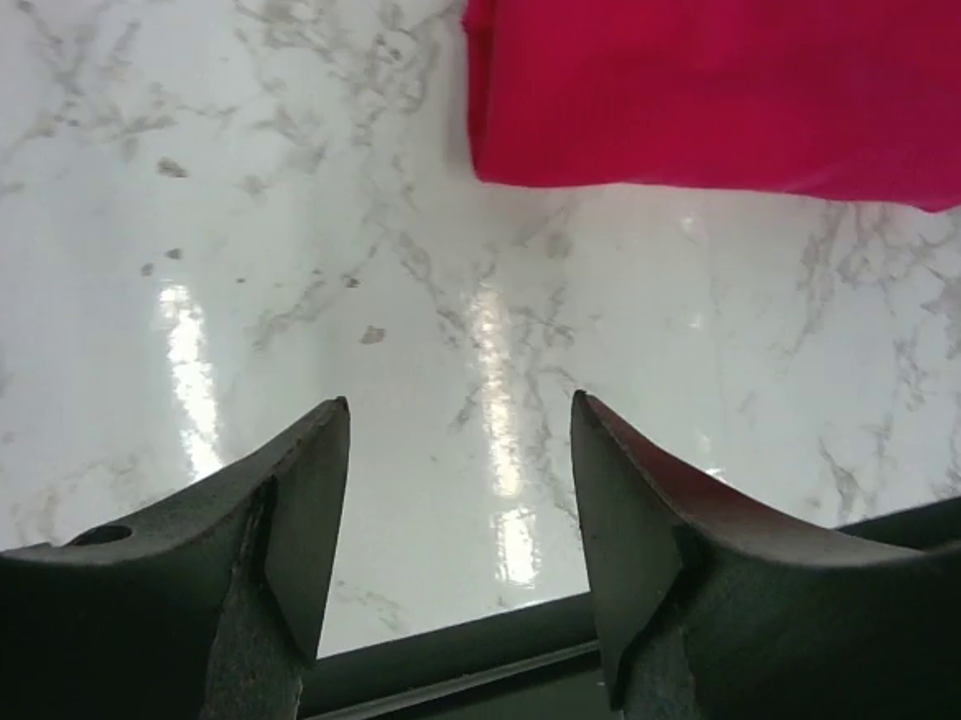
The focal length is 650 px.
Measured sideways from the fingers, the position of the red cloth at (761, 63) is 129 mm to the right.
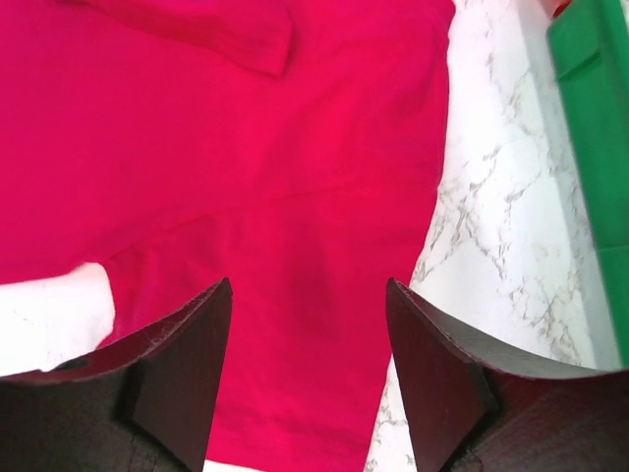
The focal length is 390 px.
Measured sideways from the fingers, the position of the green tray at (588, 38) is 180 mm to the right.
